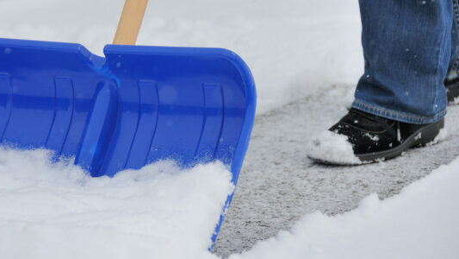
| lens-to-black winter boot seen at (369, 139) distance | 1.53 metres |
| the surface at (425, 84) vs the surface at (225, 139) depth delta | 0.26 metres |
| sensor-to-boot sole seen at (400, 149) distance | 1.54 metres |
